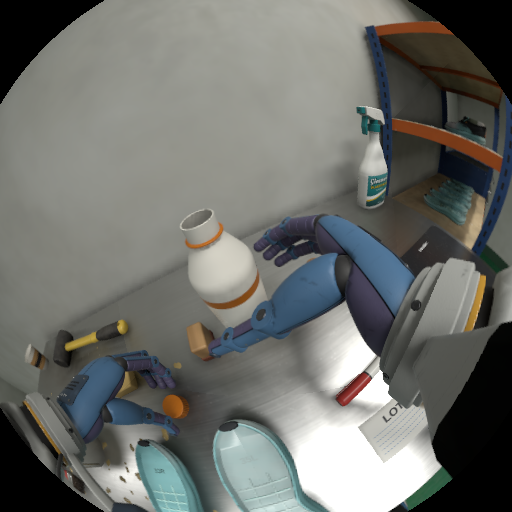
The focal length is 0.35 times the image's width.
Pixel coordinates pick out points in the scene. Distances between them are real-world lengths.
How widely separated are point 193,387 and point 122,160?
404 mm

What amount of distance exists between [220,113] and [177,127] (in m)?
0.085

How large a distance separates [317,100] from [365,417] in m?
0.595

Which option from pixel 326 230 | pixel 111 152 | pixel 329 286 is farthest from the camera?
pixel 111 152

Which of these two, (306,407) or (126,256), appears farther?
(126,256)

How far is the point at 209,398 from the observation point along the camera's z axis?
7.37 inches

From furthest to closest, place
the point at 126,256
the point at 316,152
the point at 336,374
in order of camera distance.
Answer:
the point at 316,152, the point at 126,256, the point at 336,374

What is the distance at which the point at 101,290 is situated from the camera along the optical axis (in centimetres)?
35.1

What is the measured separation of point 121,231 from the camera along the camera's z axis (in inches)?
12.12

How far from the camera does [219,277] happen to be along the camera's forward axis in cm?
15.3

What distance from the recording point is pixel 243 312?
0.186 meters

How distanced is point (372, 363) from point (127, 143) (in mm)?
513

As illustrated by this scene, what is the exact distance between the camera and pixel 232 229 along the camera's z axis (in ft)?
1.391

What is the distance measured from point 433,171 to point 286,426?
1.583 meters

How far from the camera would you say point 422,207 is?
20.12 inches

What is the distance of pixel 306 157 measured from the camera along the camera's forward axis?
385 mm

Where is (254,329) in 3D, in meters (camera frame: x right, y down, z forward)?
(-0.001, 0.046, 0.106)

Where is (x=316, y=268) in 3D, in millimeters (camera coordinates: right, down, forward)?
(30, 6, 85)

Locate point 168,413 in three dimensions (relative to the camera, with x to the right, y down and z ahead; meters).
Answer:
(-0.122, 0.219, 0.159)

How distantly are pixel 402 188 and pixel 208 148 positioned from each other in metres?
0.897

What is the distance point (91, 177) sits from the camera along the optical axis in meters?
0.218

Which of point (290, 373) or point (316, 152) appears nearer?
point (290, 373)
